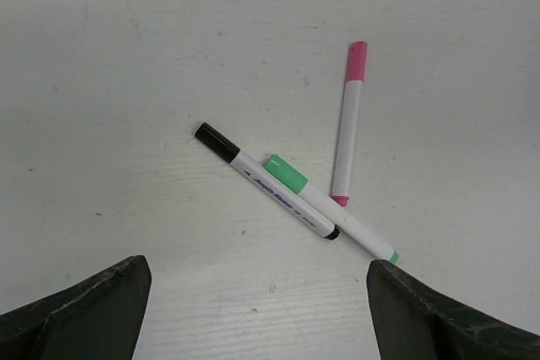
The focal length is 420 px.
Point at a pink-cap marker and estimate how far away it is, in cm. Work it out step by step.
Location: (358, 50)
Endpoints: (339, 203), (359, 41)
Span in pixels = √((359 - 339)² + (203 - 41)²) = 163 px
Physical span ≈ 12.1 cm
Distance from the camera = focal length · physical span / span in pixels = 420 · 12.1 / 163 = 31.2 cm
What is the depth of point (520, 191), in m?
0.36
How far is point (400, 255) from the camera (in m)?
0.33
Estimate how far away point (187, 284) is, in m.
0.28
